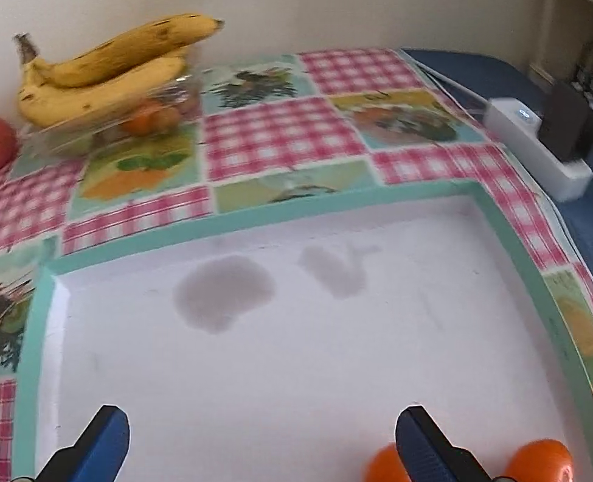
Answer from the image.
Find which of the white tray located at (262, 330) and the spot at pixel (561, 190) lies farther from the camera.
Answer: The spot at pixel (561, 190)
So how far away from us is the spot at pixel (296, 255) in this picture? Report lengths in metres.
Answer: Approximately 0.222 m
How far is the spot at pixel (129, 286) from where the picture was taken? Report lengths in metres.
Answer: Approximately 0.214 m
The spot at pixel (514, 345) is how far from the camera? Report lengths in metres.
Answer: Approximately 0.178 m
